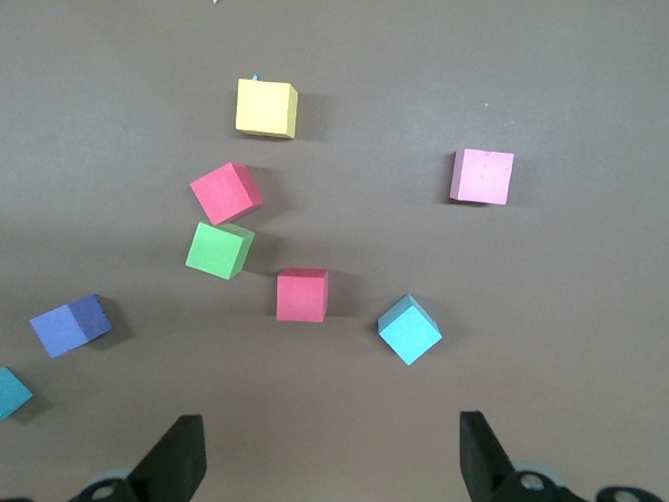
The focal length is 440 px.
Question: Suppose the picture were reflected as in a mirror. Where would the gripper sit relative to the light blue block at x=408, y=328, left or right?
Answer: Right

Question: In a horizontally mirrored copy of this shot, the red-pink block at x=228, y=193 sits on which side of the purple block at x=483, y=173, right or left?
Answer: Right

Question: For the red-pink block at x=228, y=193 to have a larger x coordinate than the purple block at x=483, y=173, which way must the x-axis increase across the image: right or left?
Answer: Left

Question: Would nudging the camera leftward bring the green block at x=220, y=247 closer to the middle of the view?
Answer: Yes

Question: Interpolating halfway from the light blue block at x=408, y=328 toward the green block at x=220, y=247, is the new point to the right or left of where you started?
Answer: Left

